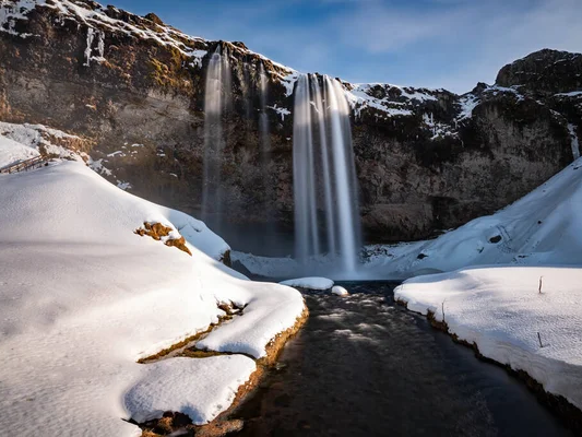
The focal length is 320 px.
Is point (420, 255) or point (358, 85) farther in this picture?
point (358, 85)

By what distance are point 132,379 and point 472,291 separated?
12.5m

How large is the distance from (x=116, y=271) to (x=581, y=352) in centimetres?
978

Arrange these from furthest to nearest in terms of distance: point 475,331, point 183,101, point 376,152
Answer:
point 376,152 > point 183,101 > point 475,331

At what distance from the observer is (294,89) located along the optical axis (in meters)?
32.4

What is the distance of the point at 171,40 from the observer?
28.1m

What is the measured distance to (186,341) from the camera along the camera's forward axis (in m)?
7.27

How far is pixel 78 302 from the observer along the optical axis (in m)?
6.24

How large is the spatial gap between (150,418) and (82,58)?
28.8 m

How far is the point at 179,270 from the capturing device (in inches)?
411

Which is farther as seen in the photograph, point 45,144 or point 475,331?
point 45,144

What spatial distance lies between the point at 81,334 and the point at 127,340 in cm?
79

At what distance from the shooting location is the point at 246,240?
4168cm

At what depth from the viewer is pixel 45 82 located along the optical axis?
24.0m

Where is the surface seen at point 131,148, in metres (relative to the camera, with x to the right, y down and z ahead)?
(-13.83, -6.13, 27.95)

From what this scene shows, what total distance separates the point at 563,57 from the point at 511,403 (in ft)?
159

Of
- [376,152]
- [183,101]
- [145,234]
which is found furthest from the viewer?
[376,152]

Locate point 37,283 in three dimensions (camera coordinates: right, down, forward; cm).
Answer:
(-492, 126, 629)

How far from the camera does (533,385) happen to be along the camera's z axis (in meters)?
5.85

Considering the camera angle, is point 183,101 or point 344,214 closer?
point 183,101

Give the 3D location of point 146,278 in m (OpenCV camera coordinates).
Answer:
(-3.87, 1.60, 8.64)

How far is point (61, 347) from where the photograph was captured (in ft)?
16.8

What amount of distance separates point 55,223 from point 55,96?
795 inches
